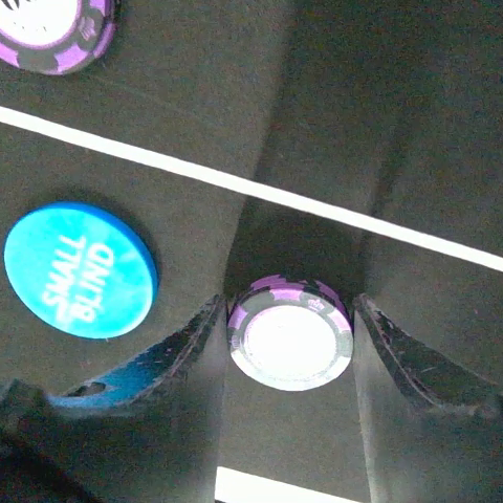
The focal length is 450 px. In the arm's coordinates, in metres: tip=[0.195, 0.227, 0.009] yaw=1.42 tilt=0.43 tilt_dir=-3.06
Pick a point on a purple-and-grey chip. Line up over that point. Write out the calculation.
Purple-and-grey chip: pixel (290, 333)
Where the gripper would land: (290, 306)
Gap right in the picture: about 0.001 m
Gap up in the picture: about -0.002 m
Picture right, in the arm's axes = (cos(yaw), sin(yaw)) = (cos(1.42), sin(1.42)) = (0.150, 0.989)
Picture up, in the arm's axes = (-sin(yaw), cos(yaw)) = (-0.989, 0.150)
Move = gap right * picture right + gap up * picture up = 0.001 * (0.150, 0.989) + (-0.002) * (-0.989, 0.150) = (0.002, 0.001) m
Goal = tip + move = (0.195, 0.227) + (0.002, 0.001) = (0.197, 0.228) m
Length of the move = sqrt(0.002^2 + 0.001^2) = 0.002 m
Already lined up (within 0.02 m)? 0.002 < 0.02, so yes
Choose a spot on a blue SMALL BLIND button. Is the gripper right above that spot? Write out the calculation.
Blue SMALL BLIND button: pixel (81, 269)
Where the gripper would land: (290, 306)
Gap right in the picture: about -0.069 m
Gap up in the picture: about 0.012 m
Picture right, in the arm's axes = (cos(yaw), sin(yaw)) = (cos(1.42), sin(1.42)) = (0.150, 0.989)
Picture up, in the arm's axes = (-sin(yaw), cos(yaw)) = (-0.989, 0.150)
Move = gap right * picture right + gap up * picture up = -0.069 * (0.150, 0.989) + 0.012 * (-0.989, 0.150) = (-0.022, -0.066) m
Goal = tip + move = (0.195, 0.227) + (-0.022, -0.066) = (0.173, 0.161) m
Length of the move = sqrt((-0.022)^2 + (-0.066)^2) = 0.070 m
Lined up (within 0.02 m)? 0.070 >= 0.02, so no
